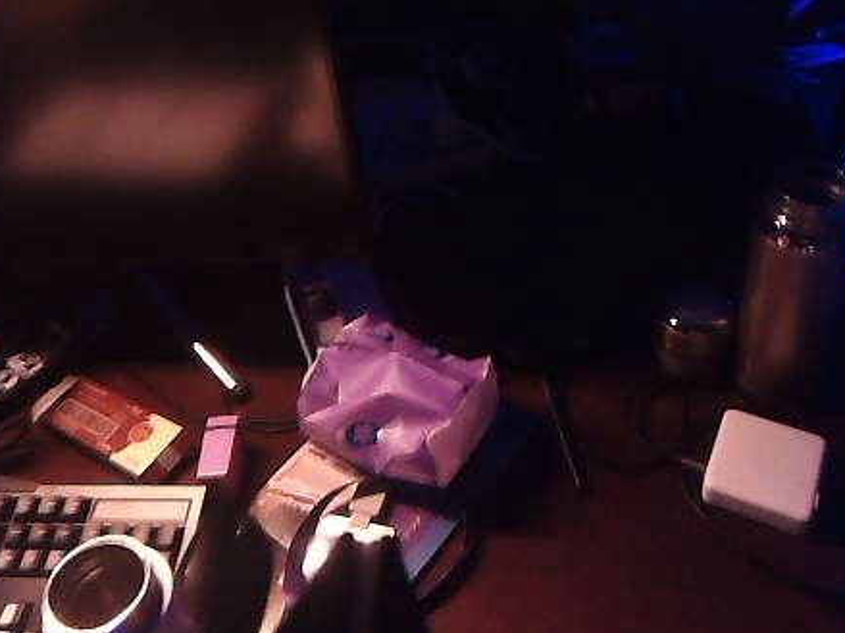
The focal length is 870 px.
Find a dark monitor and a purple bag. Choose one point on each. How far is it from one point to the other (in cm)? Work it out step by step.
Dark monitor: at (77, 56), depth ≈ 62.4 cm
Purple bag: at (403, 408), depth ≈ 67.2 cm
Offset in the image plane ≈ 34.8 cm
Depth offset = 67.2 − 62.4 = 4.8 cm
Straight-line distance = √(offset in the image plane² + depth offset²) = √(34.8² + 4.8²) = 35.1 cm
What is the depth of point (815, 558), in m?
0.643
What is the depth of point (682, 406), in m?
0.757
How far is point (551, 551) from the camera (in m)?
0.665
